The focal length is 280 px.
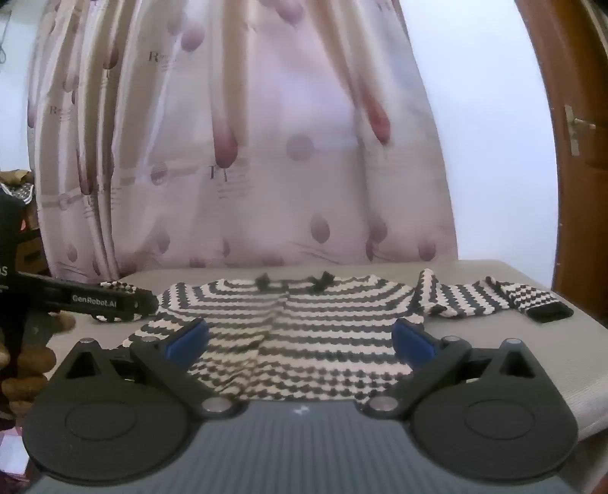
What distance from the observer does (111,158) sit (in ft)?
2.36

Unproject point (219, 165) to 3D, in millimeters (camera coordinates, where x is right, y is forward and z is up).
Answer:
(-206, 693, 218)

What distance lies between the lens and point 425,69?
23.02 inches

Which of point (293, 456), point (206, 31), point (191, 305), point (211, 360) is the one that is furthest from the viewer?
point (206, 31)

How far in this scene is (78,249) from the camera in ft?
2.68

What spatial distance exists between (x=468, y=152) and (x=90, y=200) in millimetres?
1144

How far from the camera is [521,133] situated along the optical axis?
0.55m

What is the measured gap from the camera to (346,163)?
68.2 centimetres

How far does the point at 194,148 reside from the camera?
0.71 m

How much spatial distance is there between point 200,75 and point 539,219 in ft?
3.45

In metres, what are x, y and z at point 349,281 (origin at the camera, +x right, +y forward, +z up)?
(0.103, 0.560, -0.064)

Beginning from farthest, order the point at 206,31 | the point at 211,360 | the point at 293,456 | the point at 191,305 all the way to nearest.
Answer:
the point at 206,31 → the point at 191,305 → the point at 211,360 → the point at 293,456

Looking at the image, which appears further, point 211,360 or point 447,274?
point 447,274

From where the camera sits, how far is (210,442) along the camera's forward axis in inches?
1.66

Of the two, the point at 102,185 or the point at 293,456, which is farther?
the point at 102,185

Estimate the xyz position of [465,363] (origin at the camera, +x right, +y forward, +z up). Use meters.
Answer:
(0.052, 0.071, -0.036)

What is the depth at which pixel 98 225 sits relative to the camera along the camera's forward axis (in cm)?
77.1

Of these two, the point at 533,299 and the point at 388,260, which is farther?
the point at 388,260

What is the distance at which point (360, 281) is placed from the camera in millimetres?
552

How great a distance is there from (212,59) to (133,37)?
14.79 inches

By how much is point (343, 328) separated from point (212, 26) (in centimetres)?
81.3

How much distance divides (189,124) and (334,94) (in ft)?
1.33

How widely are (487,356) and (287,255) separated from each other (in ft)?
2.27
